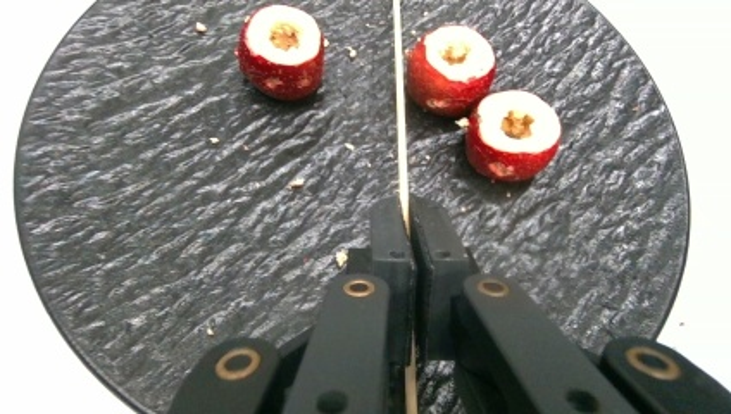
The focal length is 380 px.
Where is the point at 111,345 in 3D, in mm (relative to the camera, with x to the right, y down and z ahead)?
(-60, 32, 87)

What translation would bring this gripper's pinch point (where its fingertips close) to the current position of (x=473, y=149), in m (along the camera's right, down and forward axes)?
(0.025, -0.026, 0.008)

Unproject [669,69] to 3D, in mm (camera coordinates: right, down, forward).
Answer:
(142, -64, 173)

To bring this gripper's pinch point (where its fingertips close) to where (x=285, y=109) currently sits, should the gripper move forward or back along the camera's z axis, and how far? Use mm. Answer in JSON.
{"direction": "forward", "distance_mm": 21}

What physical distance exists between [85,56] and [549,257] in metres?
0.162

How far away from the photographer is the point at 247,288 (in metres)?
0.103

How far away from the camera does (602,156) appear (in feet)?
0.422

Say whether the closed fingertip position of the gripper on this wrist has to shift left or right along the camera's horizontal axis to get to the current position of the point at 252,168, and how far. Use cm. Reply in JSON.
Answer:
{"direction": "left", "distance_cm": 4.7}

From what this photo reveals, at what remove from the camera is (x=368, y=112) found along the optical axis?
13.7cm

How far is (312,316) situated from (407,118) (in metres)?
0.078

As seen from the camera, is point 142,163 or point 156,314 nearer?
point 156,314

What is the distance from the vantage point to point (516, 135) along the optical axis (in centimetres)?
11.9

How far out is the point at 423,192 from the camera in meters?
0.126

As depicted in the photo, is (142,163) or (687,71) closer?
(142,163)

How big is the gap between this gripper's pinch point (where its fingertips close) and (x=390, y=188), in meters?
0.018

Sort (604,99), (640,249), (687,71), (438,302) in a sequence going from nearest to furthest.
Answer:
(438,302)
(640,249)
(604,99)
(687,71)

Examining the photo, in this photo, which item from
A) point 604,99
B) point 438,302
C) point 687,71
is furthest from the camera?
point 687,71

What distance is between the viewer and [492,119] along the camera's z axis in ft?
0.390

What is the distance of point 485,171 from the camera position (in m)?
0.123

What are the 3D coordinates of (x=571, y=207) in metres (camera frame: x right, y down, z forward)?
(0.067, 0.000, 0.122)

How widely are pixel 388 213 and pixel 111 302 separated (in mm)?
73

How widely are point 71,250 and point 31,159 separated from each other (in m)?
0.031

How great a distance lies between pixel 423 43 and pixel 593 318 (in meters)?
0.100

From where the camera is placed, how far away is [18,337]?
10.6 cm

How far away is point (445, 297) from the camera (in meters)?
0.076

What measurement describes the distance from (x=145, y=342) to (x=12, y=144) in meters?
0.099

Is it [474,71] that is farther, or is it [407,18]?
[407,18]
